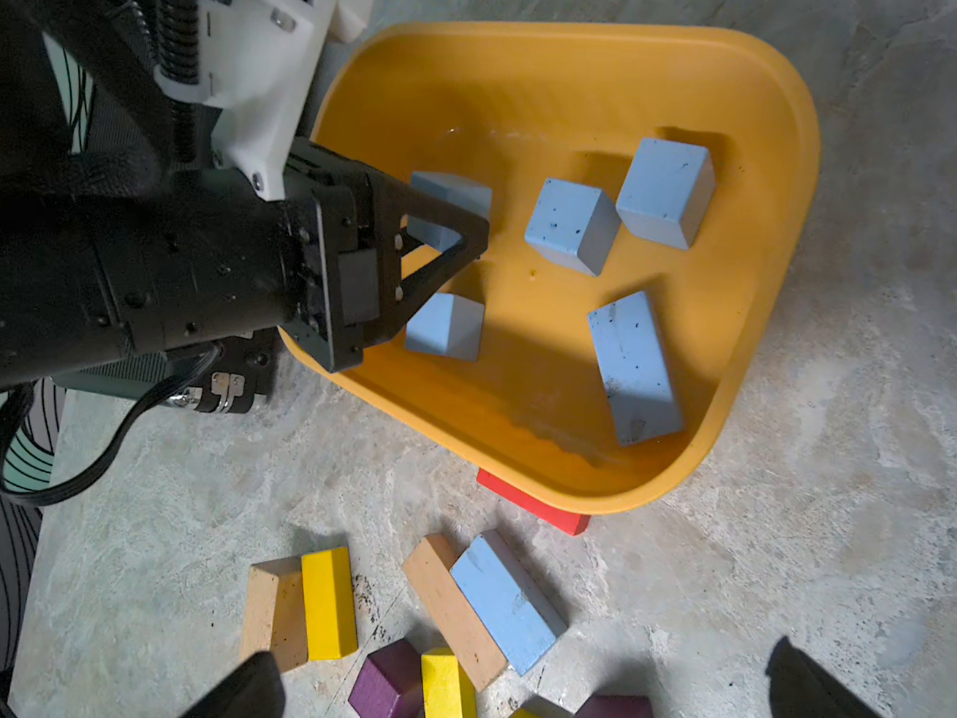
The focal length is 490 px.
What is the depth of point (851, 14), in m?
0.207
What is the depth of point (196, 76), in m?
0.152
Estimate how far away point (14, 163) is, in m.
0.121
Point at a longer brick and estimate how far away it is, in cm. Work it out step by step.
Position in the image: (635, 367)
Edge pixels: (614, 302), (653, 438)
Size in the image = √((653 − 614)² + (438 − 302)²) = 141 px
Physical size ≈ 5.9 cm
Depth = focal length × physical size / size in the image = 490 × 5.9 / 141 = 20.5 cm
